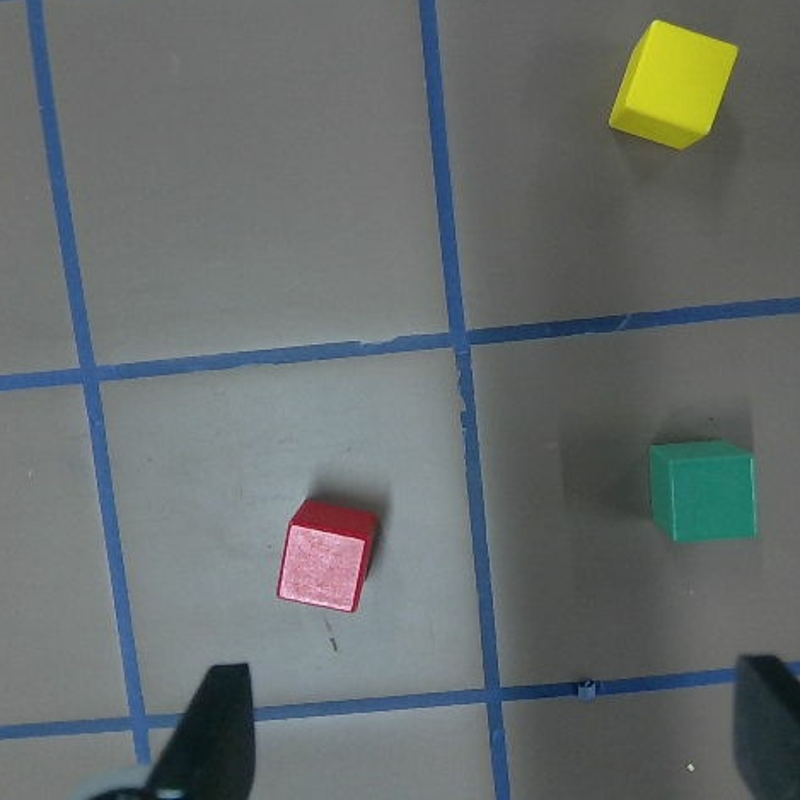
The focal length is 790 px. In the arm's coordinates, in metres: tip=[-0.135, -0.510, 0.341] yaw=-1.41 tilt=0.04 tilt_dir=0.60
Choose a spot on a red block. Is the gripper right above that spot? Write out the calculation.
Red block: at (328, 543)
Going straight down, the gripper lands at: (460, 443)
Gap right in the picture ≈ -0.079 m
Gap up in the picture ≈ -0.051 m
Picture right, in the arm's axes = (cos(yaw), sin(yaw)) = (cos(-1.41), sin(-1.41)) = (0.160, -0.987)
Picture up, in the arm's axes = (-sin(yaw), cos(yaw)) = (0.987, 0.160)
Move = gap right · picture right + gap up · picture up = -0.079 · (0.160, -0.987) + (-0.051) · (0.987, 0.160) = (-0.063, 0.070) m
Target = tip + move = (-0.135, -0.510) + (-0.063, 0.070) = (-0.198, -0.440) m
Distance to move = √((-0.063)² + 0.070²) = 0.094 m
Lined up (within 0.02 m)? 0.094 ≥ 0.02, so no
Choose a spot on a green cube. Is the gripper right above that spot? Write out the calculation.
Green cube: at (703, 480)
Going straight down, the gripper lands at: (460, 443)
Gap right in the picture ≈ 0.138 m
Gap up in the picture ≈ -0.016 m
Picture right, in the arm's axes = (cos(yaw), sin(yaw)) = (cos(-1.41), sin(-1.41)) = (0.160, -0.987)
Picture up, in the arm's axes = (-sin(yaw), cos(yaw)) = (0.987, 0.160)
Move = gap right · picture right + gap up · picture up = 0.138 · (0.160, -0.987) + (-0.016) · (0.987, 0.160) = (0.006, -0.139) m
Target = tip + move = (-0.135, -0.510) + (0.006, -0.139) = (-0.129, -0.649) m
Distance to move = √(0.006² + (-0.139)²) = 0.139 m
Lined up (within 0.02 m)? 0.139 ≥ 0.02, so no
